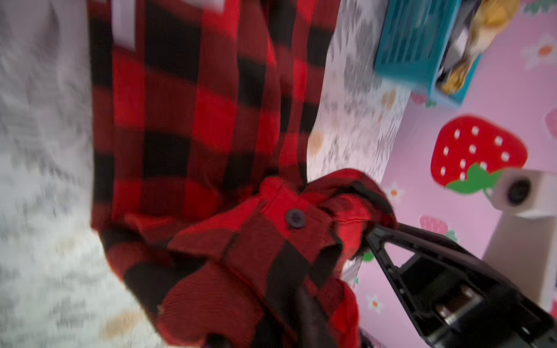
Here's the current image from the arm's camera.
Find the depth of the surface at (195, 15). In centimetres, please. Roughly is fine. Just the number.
13
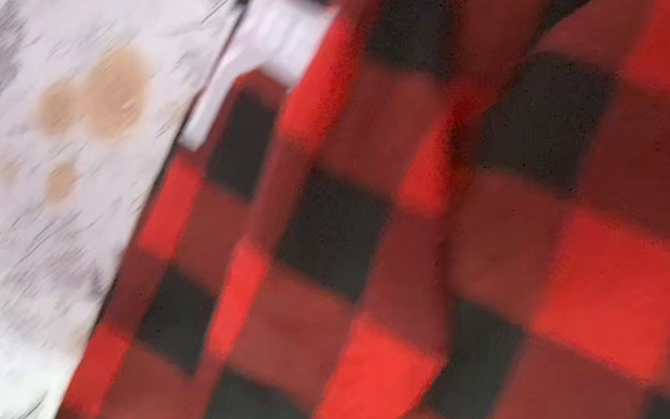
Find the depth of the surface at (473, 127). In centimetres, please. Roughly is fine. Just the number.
20
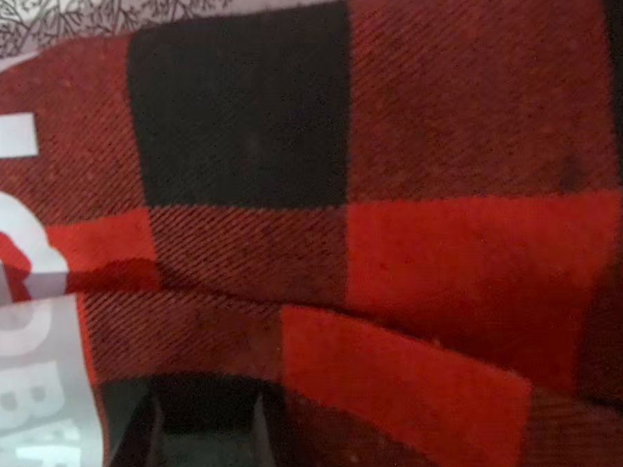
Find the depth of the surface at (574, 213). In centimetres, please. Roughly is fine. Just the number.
8
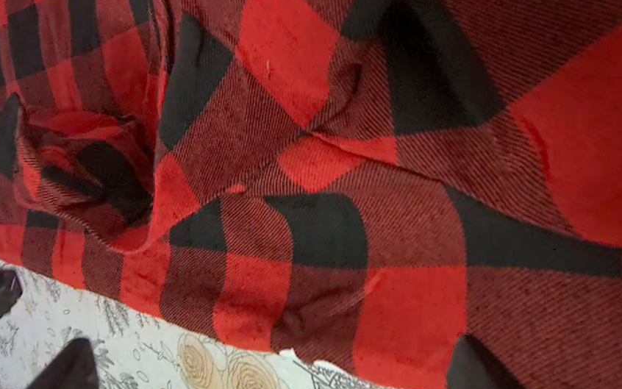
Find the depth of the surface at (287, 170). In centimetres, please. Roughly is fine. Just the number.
17
